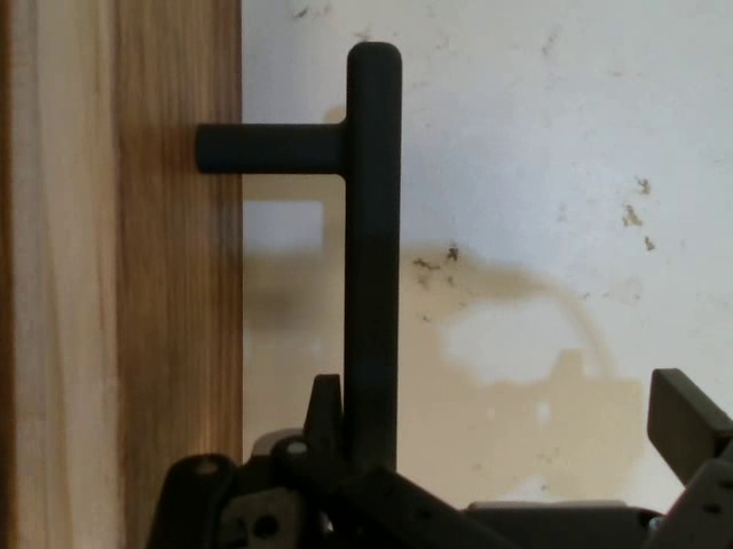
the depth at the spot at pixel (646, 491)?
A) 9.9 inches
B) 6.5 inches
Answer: A
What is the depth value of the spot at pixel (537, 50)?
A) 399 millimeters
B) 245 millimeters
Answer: B
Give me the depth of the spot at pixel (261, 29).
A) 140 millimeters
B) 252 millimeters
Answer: B
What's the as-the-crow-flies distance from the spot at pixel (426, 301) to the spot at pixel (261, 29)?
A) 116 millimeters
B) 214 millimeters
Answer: A
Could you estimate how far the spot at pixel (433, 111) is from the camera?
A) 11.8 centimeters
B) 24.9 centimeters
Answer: B
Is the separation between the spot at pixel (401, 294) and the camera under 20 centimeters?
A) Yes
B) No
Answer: B
